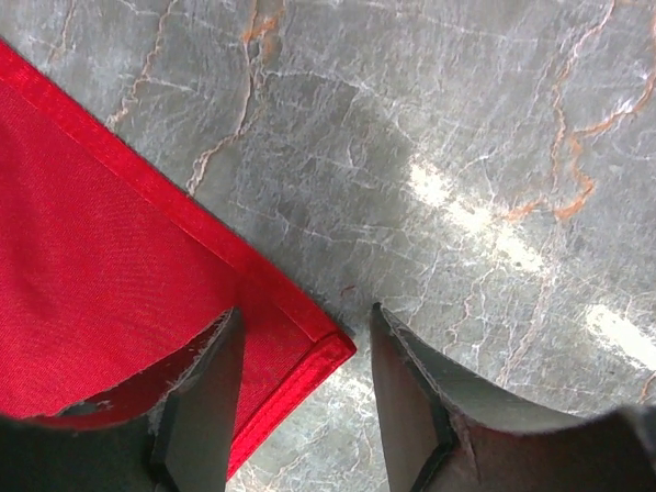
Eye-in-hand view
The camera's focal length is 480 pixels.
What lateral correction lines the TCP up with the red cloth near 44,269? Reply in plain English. Around 8.3 cm to the left.
